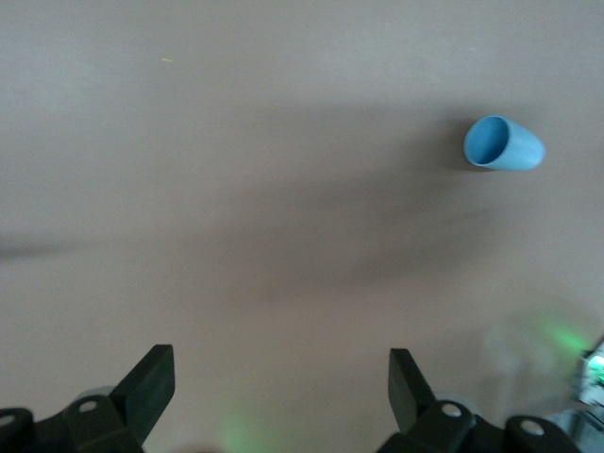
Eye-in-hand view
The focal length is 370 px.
Please, the length of the light-blue cup located at x=508, y=150? Report lengths in cm.
Answer: approximately 12 cm
Am I right that the light-blue cup located at x=508, y=150 is wider than 3.3 cm? Return a boolean.
Answer: true
Depth estimate for the light-blue cup located at x=508, y=150, please. Report lengths in cm.
Answer: approximately 52 cm
